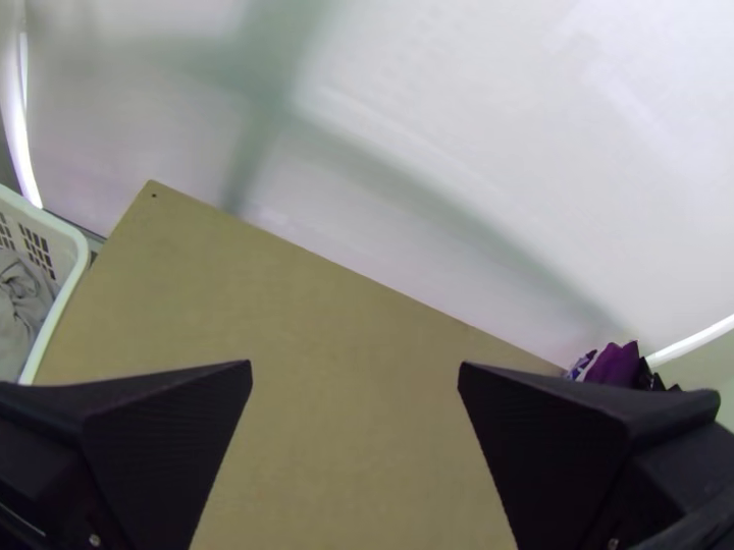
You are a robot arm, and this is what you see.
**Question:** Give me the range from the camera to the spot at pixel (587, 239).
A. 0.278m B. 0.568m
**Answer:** B

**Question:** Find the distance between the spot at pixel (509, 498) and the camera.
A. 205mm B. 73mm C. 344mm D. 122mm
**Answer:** B

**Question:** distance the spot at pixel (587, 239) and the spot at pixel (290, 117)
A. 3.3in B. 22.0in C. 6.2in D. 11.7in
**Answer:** B

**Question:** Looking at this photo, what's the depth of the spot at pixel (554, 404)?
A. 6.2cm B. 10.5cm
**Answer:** A

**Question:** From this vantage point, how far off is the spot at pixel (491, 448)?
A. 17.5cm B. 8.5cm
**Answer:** B

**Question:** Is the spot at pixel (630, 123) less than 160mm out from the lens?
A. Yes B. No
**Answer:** B

